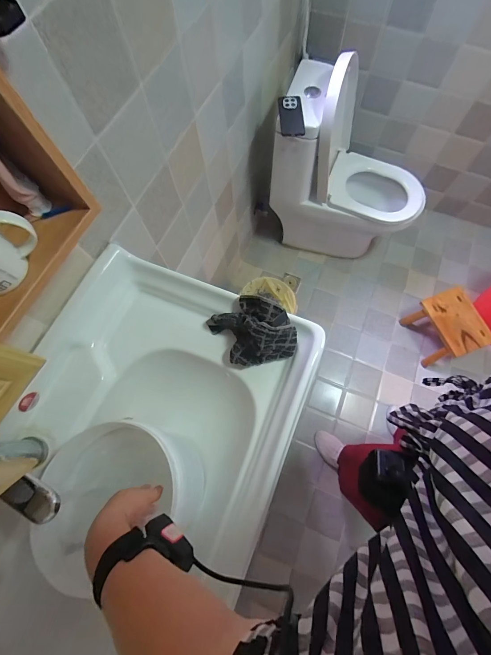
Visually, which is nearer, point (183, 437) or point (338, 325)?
point (183, 437)

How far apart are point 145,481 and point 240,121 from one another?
44.76 inches

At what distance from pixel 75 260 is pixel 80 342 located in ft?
0.510

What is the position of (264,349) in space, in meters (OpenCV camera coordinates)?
(0.036, 0.042, 0.515)

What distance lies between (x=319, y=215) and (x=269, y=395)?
974 millimetres

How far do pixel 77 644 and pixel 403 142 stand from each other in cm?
190.5

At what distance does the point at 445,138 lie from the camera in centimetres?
126.6

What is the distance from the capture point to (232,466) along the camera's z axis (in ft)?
1.954

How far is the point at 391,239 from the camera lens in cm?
146.9

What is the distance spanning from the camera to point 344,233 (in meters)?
1.346

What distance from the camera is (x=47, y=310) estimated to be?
0.524m

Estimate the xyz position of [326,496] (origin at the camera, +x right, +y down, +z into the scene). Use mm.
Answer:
(344, 716, 1191)

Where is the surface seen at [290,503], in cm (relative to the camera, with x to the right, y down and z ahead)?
(18.9, 73.1, 117.7)

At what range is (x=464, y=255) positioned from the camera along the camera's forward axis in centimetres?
144.3

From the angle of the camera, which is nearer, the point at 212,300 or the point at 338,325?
the point at 212,300

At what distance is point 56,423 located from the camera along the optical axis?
53.5 centimetres

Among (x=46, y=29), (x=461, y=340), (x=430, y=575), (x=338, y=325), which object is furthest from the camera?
(x=338, y=325)

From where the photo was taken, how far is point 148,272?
0.605m

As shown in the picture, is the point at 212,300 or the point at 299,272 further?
the point at 299,272

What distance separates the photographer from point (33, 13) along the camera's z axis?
0.345 m

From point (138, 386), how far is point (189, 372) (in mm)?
104

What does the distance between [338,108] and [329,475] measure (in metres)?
1.475

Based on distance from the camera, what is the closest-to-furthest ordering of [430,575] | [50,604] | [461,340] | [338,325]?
[430,575]
[50,604]
[461,340]
[338,325]
